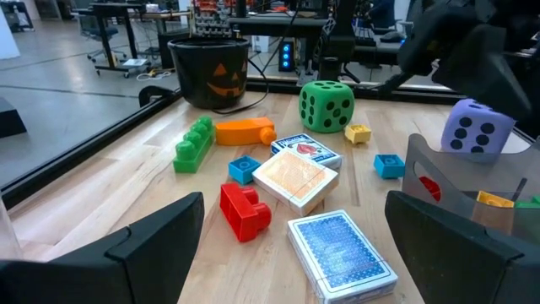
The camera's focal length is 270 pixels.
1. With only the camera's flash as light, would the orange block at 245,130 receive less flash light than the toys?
yes
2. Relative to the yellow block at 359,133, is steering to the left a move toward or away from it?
away from
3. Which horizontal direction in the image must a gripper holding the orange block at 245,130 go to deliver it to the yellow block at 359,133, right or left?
right
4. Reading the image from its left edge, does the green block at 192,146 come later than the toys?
no
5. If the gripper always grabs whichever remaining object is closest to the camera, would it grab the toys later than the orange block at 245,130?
no
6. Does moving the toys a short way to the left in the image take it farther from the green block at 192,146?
no
